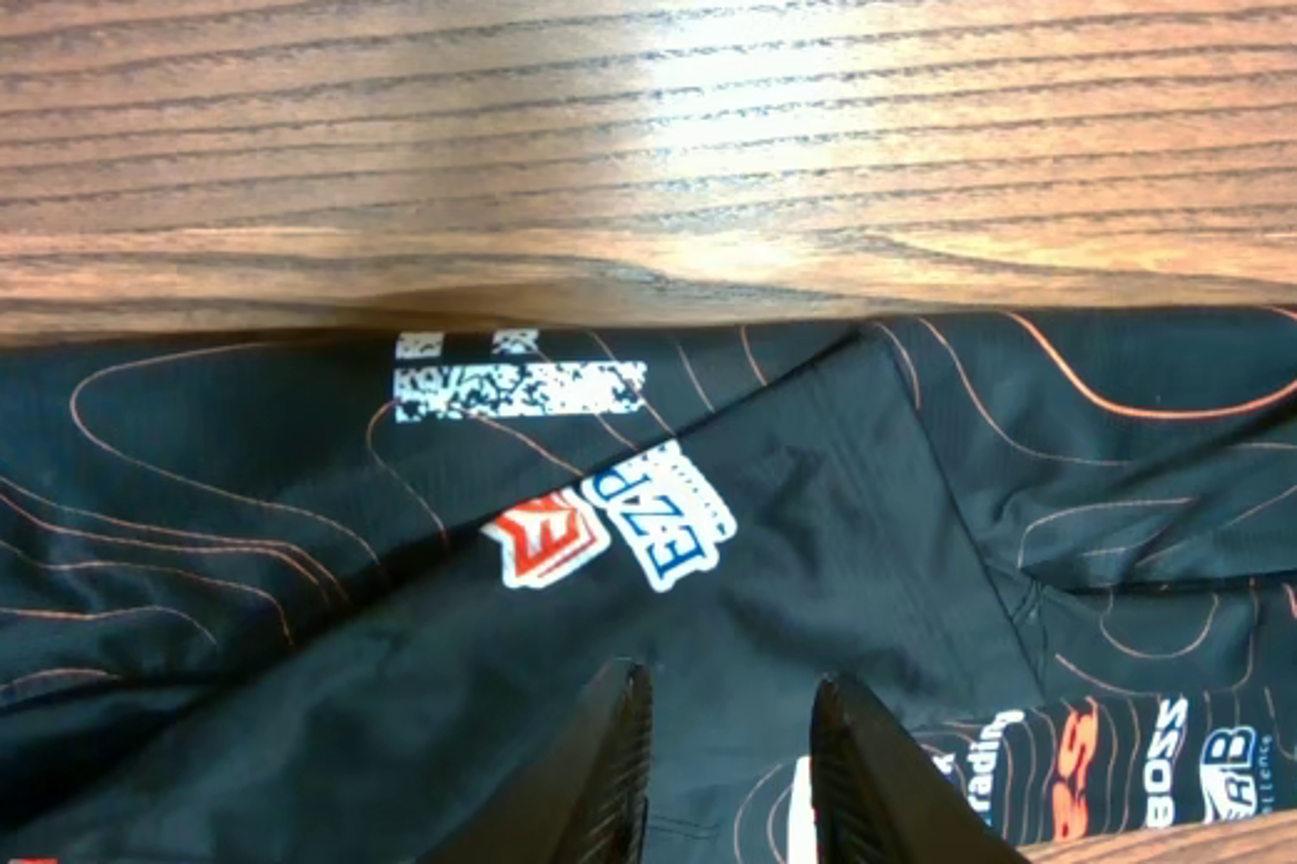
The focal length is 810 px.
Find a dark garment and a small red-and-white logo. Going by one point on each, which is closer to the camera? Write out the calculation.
Dark garment: pixel (1136, 529), depth ≈ 21.5 cm
Small red-and-white logo: pixel (548, 531), depth ≈ 18.2 cm
Depths: 18.2 < 21.5
Answer: small red-and-white logo
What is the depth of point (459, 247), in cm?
17.5
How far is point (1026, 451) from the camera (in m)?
0.196
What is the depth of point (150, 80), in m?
0.156
